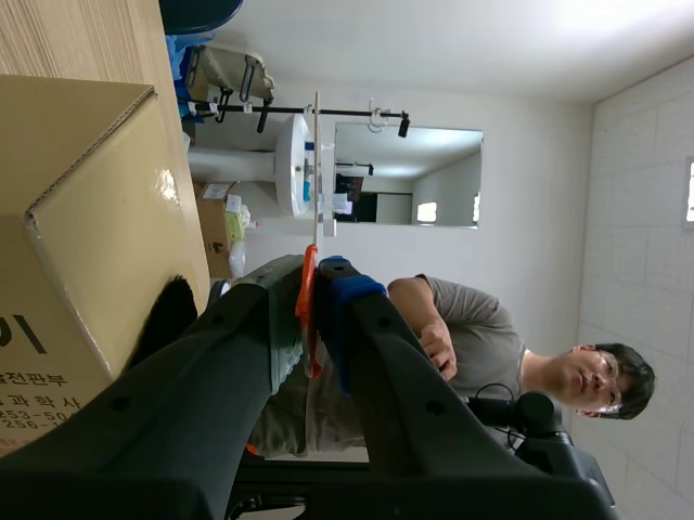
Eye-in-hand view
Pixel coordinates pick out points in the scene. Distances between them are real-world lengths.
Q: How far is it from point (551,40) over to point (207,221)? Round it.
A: Approx. 1.7 m.
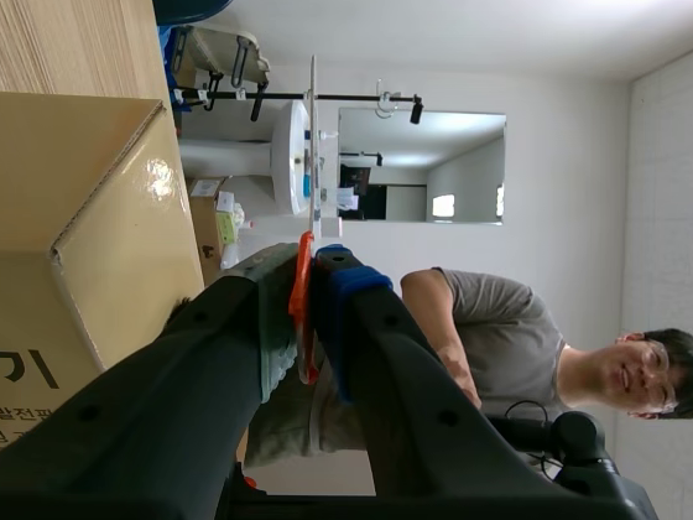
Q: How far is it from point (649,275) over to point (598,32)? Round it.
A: Approx. 1.1 m.
